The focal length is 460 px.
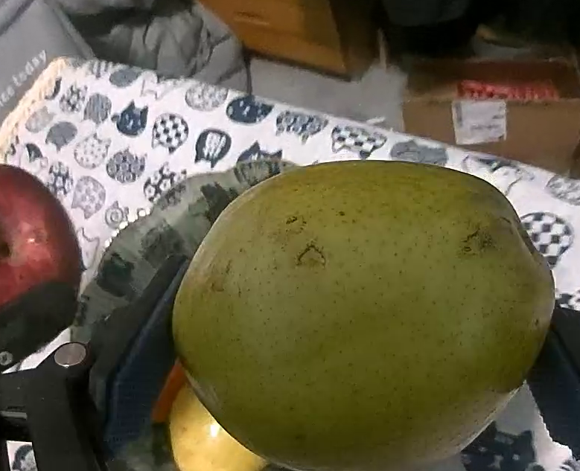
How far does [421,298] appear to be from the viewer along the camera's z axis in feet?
0.249

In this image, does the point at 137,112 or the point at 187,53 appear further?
the point at 187,53

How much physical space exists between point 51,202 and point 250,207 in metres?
0.112

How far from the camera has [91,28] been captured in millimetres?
692

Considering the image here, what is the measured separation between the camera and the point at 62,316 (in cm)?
14.9

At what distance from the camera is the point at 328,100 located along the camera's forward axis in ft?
2.767

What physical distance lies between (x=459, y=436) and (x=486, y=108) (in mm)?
573

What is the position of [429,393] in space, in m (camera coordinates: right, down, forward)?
(0.024, 0.029, 0.076)

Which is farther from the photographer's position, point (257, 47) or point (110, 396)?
point (257, 47)

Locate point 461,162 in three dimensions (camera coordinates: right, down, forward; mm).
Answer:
(115, -47, 290)

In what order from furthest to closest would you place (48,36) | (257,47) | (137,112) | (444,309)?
(257,47) → (48,36) → (137,112) → (444,309)

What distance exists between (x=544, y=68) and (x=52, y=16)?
69.3 centimetres

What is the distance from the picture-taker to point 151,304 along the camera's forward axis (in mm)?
99

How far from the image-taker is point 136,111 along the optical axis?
1.349 feet

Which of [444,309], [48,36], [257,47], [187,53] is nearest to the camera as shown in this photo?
[444,309]

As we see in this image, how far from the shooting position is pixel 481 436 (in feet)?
0.708

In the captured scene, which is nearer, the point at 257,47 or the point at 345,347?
the point at 345,347

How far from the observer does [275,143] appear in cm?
34.3

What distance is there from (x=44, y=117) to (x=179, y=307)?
45.4 centimetres

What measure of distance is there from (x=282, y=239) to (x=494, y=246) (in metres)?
0.040

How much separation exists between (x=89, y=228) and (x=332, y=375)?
0.363 meters

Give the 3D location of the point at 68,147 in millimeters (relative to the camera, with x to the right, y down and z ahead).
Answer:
(-225, -78, 421)

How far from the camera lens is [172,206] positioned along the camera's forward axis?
35.7 centimetres
